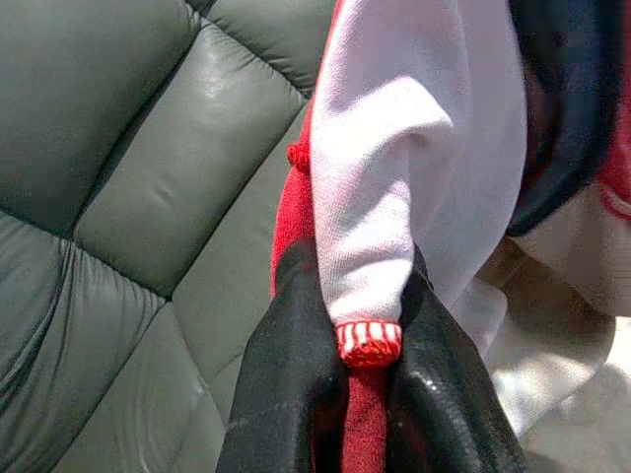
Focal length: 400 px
The surface at (x=362, y=84) is how far from the camera? Report lengths in mm. 66 millimeters
The surface at (x=15, y=223) is how far from the camera? Report lengths in mm. 758 millimeters
The surface at (x=257, y=54) is how far from the camera? Report lengths in mm. 831 millimeters
The surface at (x=136, y=192) is how far from the camera? Report lengths in mm. 800 millimeters
The surface at (x=439, y=86) is how far from the camera? Report lengths in mm. 74 millimeters
The surface at (x=341, y=289) is how far from the camera? Report lengths in mm. 64 millimeters
Depth estimate for the surface at (x=93, y=169), please. Report lengths in mm. 788 millimeters
how far between the surface at (x=362, y=84) and the surface at (x=136, y=192)
Report lengths in mm. 825 millimeters
